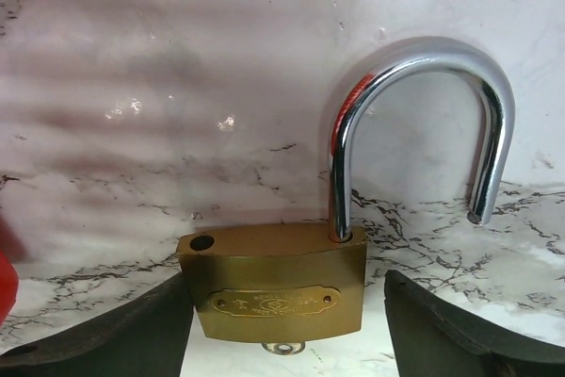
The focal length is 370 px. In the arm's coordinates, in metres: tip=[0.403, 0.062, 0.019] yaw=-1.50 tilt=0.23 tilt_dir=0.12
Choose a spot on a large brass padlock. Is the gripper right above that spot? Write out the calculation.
Large brass padlock: pixel (273, 292)
Spot straight below the gripper: (288, 277)
Offset right in the image ≈ -0.005 m
Offset up in the image ≈ 0.005 m, ignoring height (the point only appears below the landing spot because of the viewpoint)
Image right, in the arm's axes = (cos(yaw), sin(yaw)) = (cos(-1.50), sin(-1.50)) = (0.071, -0.997)
Image up, in the arm's axes = (-sin(yaw), cos(yaw)) = (0.997, 0.071)
Move = offset right * image right + offset up * image up = -0.005 * (0.071, -0.997) + 0.005 * (0.997, 0.071) = (0.005, 0.005) m
New position = tip + move = (0.403, 0.062) + (0.005, 0.005) = (0.408, 0.067) m
Distance to move = sqrt(0.005^2 + 0.005^2) = 0.007 m
Lined up (within 0.02 m)? 0.007 < 0.02, so yes
